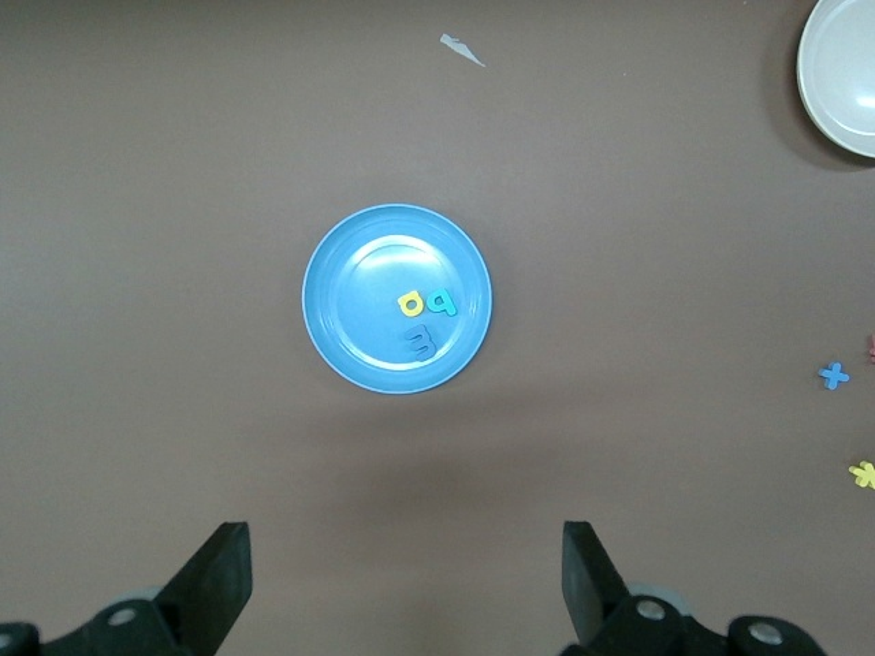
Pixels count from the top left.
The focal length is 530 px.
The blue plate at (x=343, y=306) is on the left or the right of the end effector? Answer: left
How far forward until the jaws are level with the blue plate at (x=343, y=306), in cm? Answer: 40.9
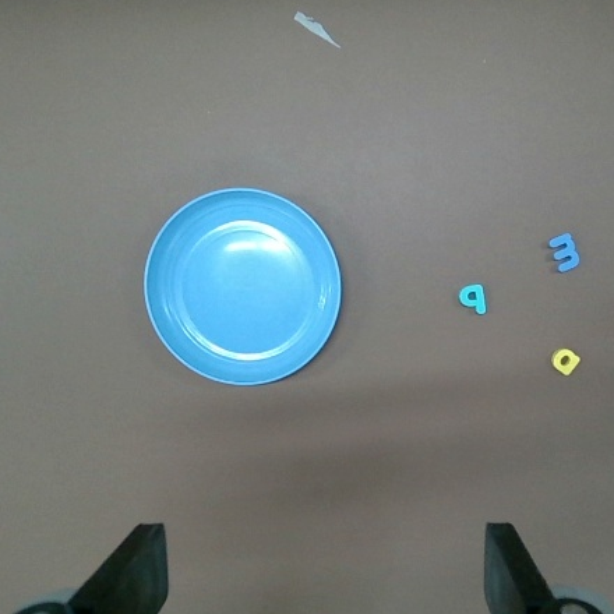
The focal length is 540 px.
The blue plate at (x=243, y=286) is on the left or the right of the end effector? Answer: left
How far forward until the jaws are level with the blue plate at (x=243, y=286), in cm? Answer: 40.1
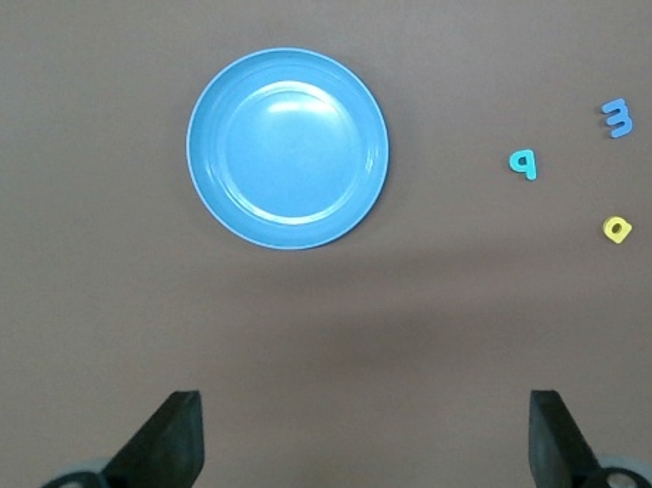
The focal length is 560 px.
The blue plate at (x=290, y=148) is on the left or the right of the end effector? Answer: left
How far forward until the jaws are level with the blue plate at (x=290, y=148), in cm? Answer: 40.2
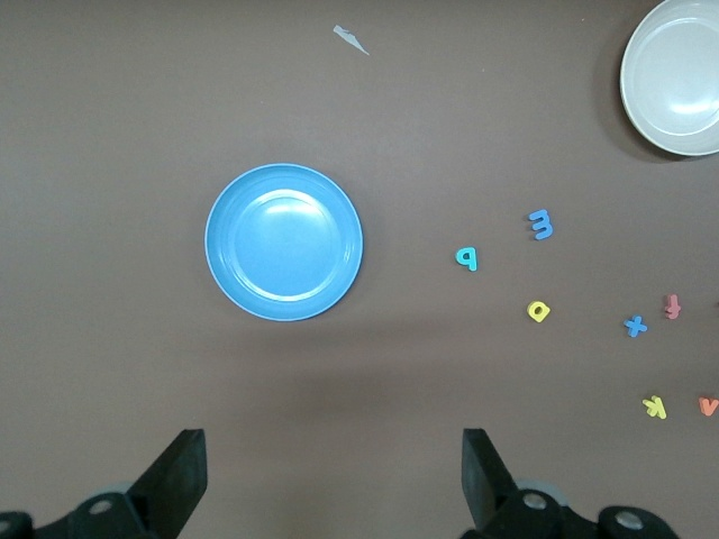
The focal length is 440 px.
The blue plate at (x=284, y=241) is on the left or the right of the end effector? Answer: left
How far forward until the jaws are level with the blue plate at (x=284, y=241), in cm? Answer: 40.4
